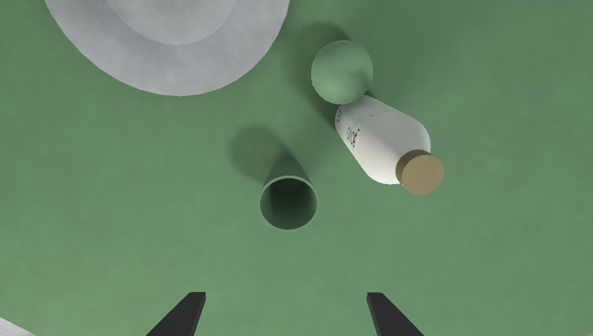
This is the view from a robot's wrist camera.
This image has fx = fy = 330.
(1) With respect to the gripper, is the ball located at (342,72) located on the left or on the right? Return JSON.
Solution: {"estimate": "right"}
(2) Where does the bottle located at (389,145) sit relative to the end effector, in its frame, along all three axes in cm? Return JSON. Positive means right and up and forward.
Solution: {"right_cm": 8, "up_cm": 4, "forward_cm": 12}
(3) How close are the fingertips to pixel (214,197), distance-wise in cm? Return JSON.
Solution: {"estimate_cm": 30}
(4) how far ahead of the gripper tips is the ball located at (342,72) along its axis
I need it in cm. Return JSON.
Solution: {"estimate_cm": 21}
